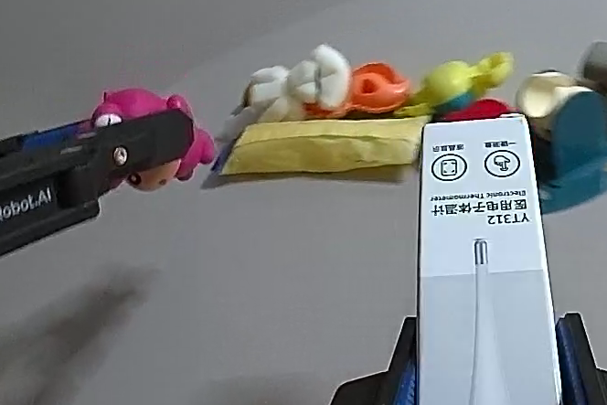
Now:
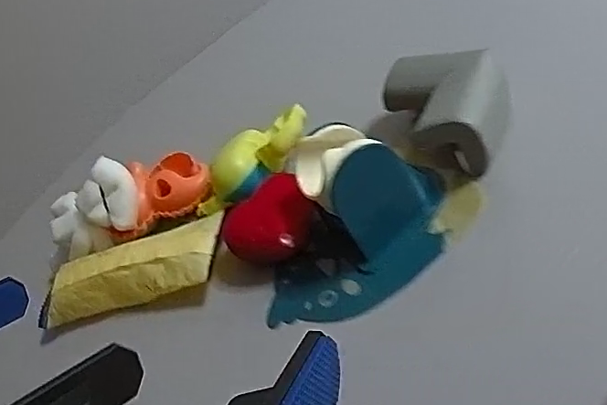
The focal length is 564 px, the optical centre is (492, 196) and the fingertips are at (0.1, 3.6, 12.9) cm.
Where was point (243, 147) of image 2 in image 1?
[458, 72]
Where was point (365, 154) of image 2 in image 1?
[583, 97]
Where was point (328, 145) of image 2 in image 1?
[556, 84]
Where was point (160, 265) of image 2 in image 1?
[369, 142]
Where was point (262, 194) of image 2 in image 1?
[470, 111]
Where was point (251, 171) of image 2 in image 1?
[463, 92]
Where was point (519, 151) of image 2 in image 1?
out of view
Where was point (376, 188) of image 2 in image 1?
[581, 126]
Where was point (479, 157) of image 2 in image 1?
out of view
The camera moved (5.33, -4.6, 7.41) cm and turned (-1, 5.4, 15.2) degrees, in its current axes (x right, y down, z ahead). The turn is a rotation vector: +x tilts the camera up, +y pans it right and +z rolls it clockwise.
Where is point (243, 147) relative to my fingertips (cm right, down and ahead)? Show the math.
Same point in image 1: (458, 72)
Lens distortion: too large to triangulate
Depth: about 26.7 cm
Right of the camera: about -12.7 cm
Down from the camera: about -2.5 cm
From the fingertips = (right, down, depth) - fingertips = (-12.7, -2.5, 26.7) - (0.1, 3.6, 12.9) = (-12.8, -6.1, 13.8) cm
Between the fingers? no
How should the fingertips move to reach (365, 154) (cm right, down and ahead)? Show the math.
Same point in image 1: (583, 97)
Lens distortion: small
With the camera's turn undone = (583, 97) rotated by (1, -5.4, -15.2) degrees = (500, 74)
Disparity in x = 500 - 365 = 135 px
Pixels from centre = 500 - 492 = 8 px
Depth = (focal length * move right - pixels from centre * move ahead) / disparity = (564 * 5.33 - 8 * 7.41) / 135 = (3006.12 - 59.28) / 135 = 2946.84 / 135 = 21.8 cm
Right of the camera: about -5.1 cm
Down from the camera: about -1.7 cm
From the fingertips = (right, down, depth) - fingertips = (-5.1, -1.7, 21.8) - (0.1, 3.6, 12.9) = (-5.2, -5.3, 8.9) cm
Between the fingers? no
